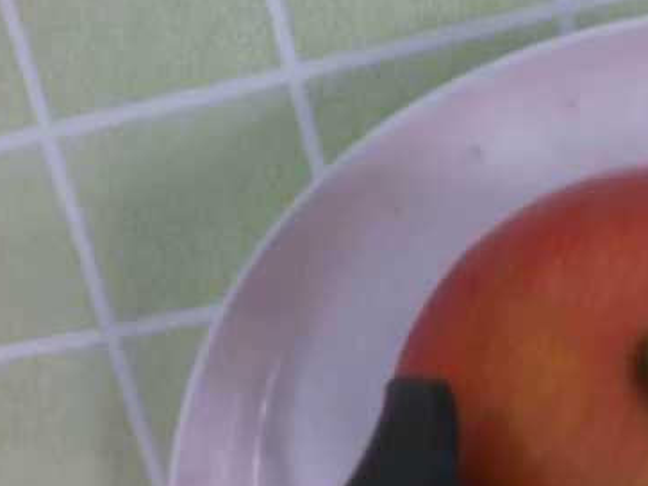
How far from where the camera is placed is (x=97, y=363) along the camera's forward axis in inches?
8.40

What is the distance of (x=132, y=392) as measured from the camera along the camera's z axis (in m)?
0.213

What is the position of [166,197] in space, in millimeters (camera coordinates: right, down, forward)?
(-29, -9, 202)

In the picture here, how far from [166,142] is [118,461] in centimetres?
6.6

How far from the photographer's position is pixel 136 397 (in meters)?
0.213

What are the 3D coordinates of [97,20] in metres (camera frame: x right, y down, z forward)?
(-0.041, -0.040, 0.198)

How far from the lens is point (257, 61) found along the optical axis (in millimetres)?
193

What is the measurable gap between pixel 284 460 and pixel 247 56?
7.6 cm

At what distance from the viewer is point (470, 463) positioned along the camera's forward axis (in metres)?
0.111

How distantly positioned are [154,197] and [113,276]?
0.018 metres

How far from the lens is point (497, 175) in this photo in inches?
7.18

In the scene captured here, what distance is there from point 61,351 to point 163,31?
6.6 cm

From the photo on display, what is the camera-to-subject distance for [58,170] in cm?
20.6

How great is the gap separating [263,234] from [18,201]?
1.91 inches

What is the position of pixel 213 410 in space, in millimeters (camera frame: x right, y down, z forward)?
(-19, 30, 192)

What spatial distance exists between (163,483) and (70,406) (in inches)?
0.94

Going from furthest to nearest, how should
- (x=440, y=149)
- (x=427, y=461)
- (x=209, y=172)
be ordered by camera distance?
1. (x=209, y=172)
2. (x=440, y=149)
3. (x=427, y=461)

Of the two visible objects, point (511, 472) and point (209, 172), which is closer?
point (511, 472)

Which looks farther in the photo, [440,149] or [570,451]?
[440,149]

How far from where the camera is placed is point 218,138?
0.647 feet

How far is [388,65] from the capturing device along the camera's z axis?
18.7 cm

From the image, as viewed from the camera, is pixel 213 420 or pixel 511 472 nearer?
pixel 511 472

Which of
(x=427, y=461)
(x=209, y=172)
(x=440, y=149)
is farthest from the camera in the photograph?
(x=209, y=172)
